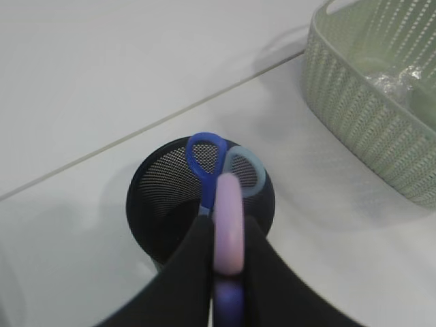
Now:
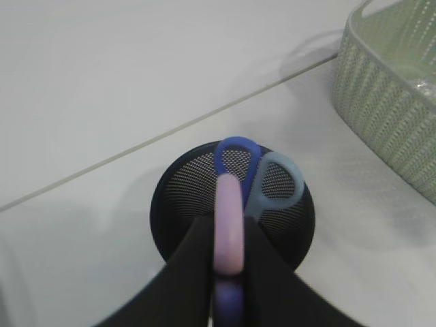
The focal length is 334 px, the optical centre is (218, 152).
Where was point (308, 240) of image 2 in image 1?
[268, 224]
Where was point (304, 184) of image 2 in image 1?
[266, 174]
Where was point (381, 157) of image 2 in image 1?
[346, 145]
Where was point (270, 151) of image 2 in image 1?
[235, 145]
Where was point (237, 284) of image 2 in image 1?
on the gripper
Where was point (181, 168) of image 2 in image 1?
[155, 162]
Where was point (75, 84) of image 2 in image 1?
[55, 81]
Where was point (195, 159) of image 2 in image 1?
[168, 153]
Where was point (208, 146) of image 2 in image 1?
[180, 141]
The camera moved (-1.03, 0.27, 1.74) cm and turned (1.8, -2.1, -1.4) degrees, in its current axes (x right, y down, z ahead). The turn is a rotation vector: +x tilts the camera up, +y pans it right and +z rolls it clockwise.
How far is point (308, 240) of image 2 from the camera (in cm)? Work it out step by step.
Match in image 1: (268, 224)
Lens distortion: small
With the camera's turn undone = (268, 224) rotated by (-1.8, 2.1, 1.4) degrees = (279, 237)
Shift in x = 279 - 308 = -29 px
Pixels from centre = 279 - 218 = 61 px
Depth = (focal length · move right - pixels from centre · move ahead) / shift = (334 · (-1.03) - 61 · 1.74) / (-29) = (-344.02 - 106.14) / (-29) = -450.16 / (-29) = 15.5 cm
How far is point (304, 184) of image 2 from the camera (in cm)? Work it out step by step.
Match in image 1: (266, 174)
Lens distortion: small
With the camera's turn undone = (266, 174) rotated by (-1.8, 2.1, 1.4) degrees = (278, 186)
Shift in x = 278 - 304 = -26 px
Pixels from centre = 278 - 218 = 60 px
Depth = (focal length · move right - pixels from centre · move ahead) / shift = (334 · (-1.03) - 60 · 1.74) / (-26) = (-344.02 - 104.4) / (-26) = -448.42 / (-26) = 17.2 cm
